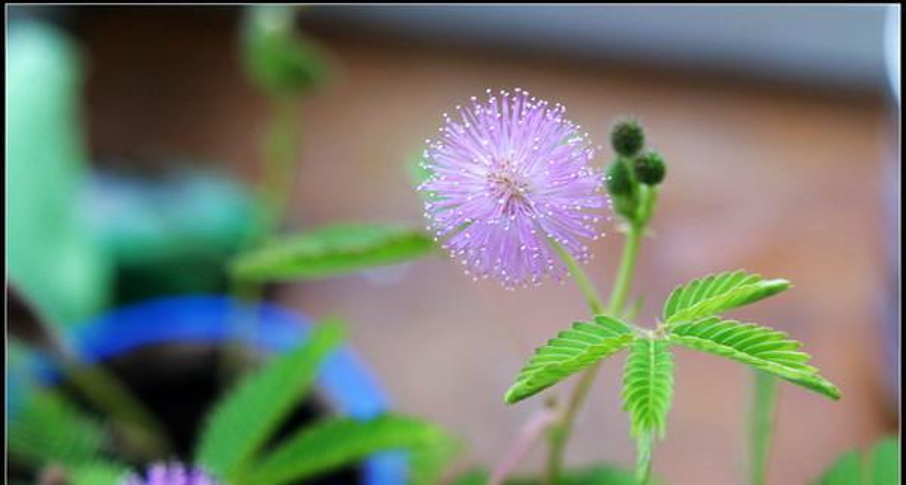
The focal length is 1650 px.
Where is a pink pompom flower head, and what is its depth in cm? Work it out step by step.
Pixel: (512, 188)
Edges: (488, 89), (542, 278)
Size in the image = sqrt((542 - 488)^2 + (278 - 89)^2) = 197 px
Real size: about 1.9 cm
Distance = focal length * real size / size in the image = 1650 * 1.9 / 197 = 15.9 cm
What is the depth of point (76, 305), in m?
0.282
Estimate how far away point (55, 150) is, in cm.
28.1
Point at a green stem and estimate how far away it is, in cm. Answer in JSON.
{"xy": [625, 269], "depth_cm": 16.8}
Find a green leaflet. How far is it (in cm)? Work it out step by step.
Pixel: (332, 253)
Edges: (231, 268), (432, 237)
Size in the image = sqrt((432 - 231)^2 + (268 - 237)^2) = 203 px
Real size: about 2.4 cm
Distance = focal length * real size / size in the image = 1650 * 2.4 / 203 = 19.5 cm
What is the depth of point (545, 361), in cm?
14.6
